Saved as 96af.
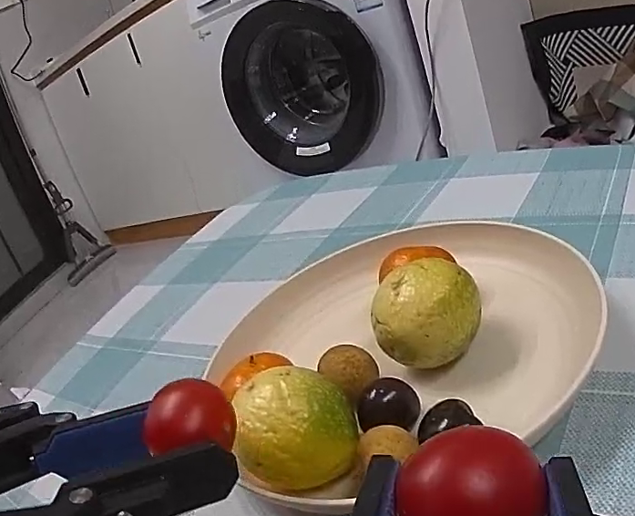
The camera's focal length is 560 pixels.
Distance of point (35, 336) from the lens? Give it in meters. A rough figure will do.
2.0
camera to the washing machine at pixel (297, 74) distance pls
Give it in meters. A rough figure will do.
1.6
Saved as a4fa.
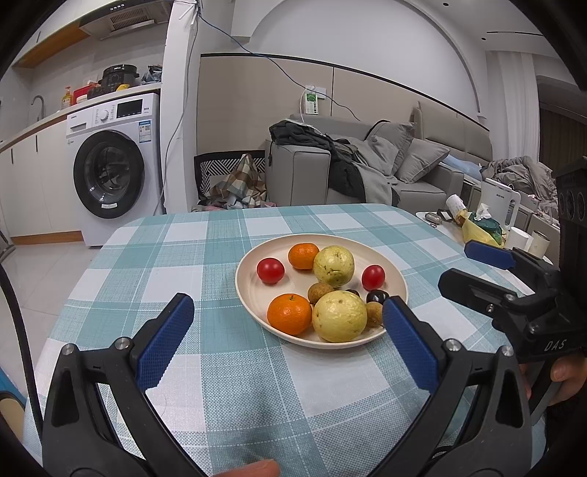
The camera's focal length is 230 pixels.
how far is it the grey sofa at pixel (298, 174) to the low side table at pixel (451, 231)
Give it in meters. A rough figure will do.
0.7
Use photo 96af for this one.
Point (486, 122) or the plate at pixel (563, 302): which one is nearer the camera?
plate at pixel (563, 302)
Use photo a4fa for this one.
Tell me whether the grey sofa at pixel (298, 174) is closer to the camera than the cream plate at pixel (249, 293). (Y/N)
N
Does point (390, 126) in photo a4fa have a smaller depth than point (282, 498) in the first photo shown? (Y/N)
N
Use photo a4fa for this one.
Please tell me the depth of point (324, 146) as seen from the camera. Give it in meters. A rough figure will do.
1.0
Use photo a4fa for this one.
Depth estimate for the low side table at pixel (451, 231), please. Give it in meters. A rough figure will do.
0.7
